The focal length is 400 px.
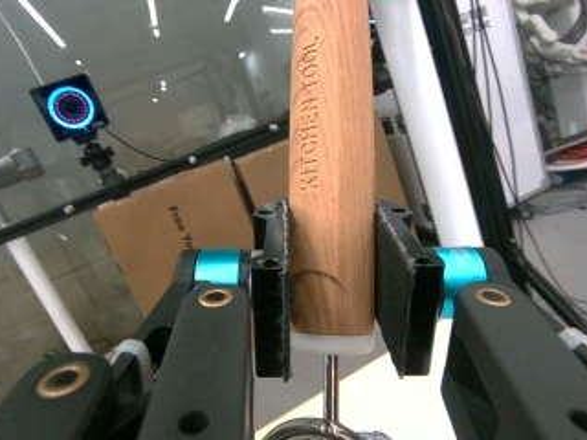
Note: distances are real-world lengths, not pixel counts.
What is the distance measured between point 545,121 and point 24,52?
3.231 metres

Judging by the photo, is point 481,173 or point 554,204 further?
point 554,204

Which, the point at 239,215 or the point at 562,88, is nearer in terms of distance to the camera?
the point at 239,215

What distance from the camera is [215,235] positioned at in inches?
74.20

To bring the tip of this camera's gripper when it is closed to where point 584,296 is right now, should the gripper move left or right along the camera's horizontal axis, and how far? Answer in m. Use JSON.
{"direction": "right", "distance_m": 1.120}

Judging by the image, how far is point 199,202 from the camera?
6.051ft

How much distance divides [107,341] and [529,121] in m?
2.915

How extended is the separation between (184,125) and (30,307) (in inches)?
56.01

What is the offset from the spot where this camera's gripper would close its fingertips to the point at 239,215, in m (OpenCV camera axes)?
(-0.266, -0.028, 1.791)

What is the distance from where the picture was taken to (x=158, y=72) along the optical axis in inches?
91.89

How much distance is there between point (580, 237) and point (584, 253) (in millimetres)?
156

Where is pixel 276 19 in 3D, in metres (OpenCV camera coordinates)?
(-0.110, -1.261, 2.488)

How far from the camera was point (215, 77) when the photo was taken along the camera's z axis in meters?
2.435

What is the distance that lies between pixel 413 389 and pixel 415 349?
49.3 cm

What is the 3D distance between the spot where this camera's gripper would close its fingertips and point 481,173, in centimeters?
134.6

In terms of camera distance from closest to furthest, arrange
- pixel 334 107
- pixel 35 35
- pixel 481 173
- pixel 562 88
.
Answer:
pixel 334 107
pixel 481 173
pixel 35 35
pixel 562 88

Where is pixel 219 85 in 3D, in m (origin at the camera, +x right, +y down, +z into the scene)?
(-0.458, -0.831, 2.446)

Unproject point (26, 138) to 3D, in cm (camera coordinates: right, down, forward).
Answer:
(-148.4, -45.4, 217.8)

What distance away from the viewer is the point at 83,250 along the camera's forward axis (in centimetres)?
236.1

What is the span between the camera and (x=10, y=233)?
3.289 feet

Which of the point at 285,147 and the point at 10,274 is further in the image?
the point at 10,274

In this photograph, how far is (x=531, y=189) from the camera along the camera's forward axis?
2414mm

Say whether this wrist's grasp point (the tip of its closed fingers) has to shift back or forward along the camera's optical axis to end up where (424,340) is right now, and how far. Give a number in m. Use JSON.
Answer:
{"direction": "back", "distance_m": 0.034}

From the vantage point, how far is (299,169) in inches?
3.96

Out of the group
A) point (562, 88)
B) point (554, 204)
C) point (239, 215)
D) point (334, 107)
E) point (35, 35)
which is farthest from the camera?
point (562, 88)

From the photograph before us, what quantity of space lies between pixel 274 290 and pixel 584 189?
2.857m

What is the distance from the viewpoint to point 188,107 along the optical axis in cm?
241.2
